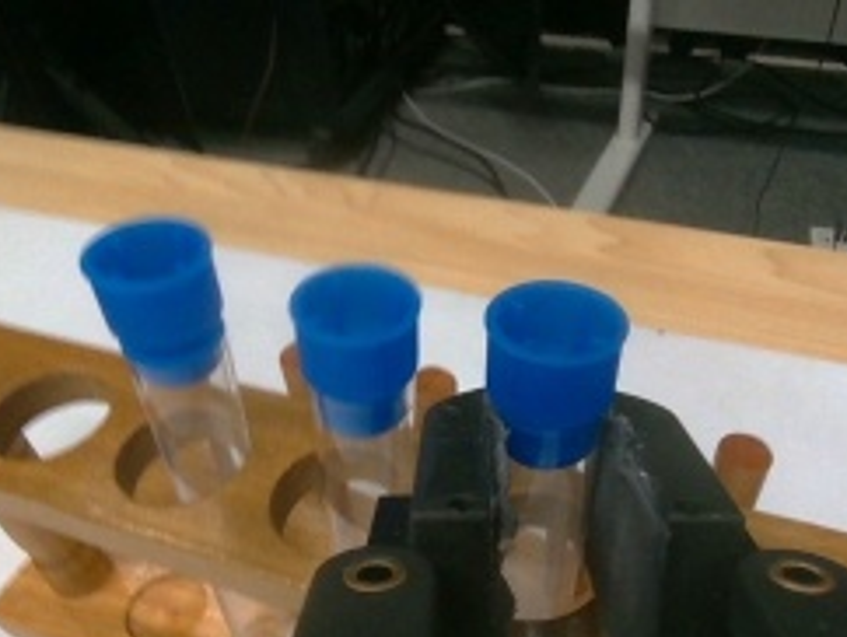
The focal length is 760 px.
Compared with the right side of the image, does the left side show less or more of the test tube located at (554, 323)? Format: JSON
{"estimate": "less"}
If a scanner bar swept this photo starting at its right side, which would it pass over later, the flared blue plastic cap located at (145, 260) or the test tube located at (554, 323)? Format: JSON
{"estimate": "the flared blue plastic cap"}
